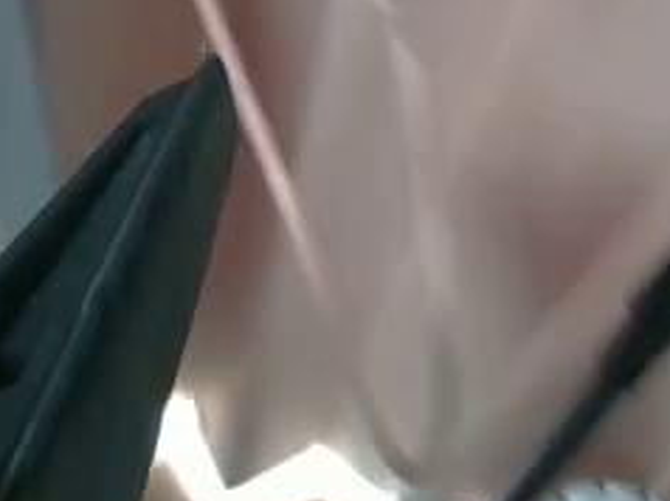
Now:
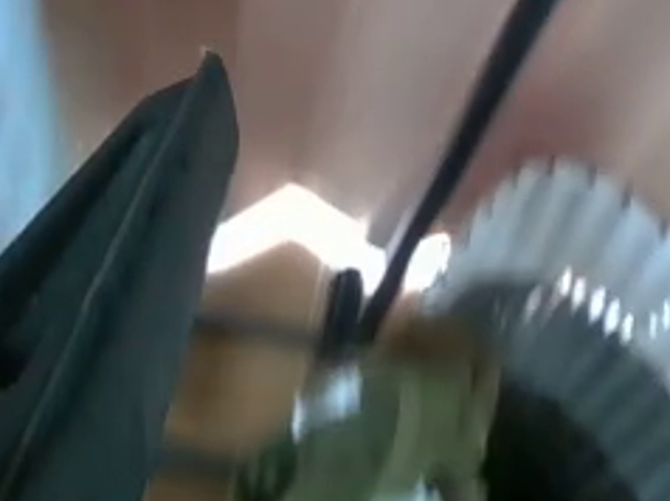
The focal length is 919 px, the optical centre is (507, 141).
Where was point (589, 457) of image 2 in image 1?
out of view
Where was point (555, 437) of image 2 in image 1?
out of view
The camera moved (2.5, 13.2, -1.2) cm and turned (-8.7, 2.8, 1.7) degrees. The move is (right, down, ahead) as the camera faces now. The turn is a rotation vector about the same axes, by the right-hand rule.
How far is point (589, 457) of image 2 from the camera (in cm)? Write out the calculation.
Match in image 1: out of view, so can't triangulate
Depth by eye ≈ 96.7 cm
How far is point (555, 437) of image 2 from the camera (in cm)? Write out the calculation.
Match in image 1: out of view, so can't triangulate
Depth by eye ≈ 99.3 cm
